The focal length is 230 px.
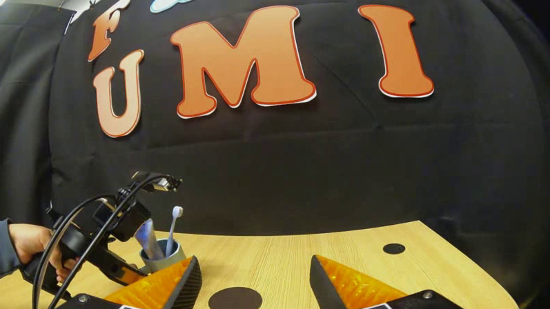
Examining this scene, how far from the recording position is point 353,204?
0.522m

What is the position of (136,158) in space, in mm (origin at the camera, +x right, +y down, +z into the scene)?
(-440, 9, 608)

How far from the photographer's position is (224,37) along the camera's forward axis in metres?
0.487

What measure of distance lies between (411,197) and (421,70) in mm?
361

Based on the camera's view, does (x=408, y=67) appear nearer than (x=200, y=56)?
Yes

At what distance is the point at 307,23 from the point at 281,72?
163 mm

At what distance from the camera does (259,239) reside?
555mm

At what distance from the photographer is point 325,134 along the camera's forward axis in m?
0.494

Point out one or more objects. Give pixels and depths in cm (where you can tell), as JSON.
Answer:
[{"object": "cup", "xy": [164, 254]}, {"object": "coaster", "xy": [234, 301], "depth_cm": 29.1}]

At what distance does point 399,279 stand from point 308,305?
176 mm

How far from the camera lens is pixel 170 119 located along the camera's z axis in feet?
1.839

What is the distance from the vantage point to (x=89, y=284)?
265mm

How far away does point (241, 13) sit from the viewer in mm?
470

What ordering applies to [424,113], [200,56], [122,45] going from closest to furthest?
[424,113] < [200,56] < [122,45]

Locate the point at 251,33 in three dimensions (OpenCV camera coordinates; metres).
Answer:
(-0.049, -0.343, 0.471)

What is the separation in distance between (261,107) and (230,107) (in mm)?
78

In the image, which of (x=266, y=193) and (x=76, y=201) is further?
(x=76, y=201)

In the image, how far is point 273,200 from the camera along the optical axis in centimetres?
55.4
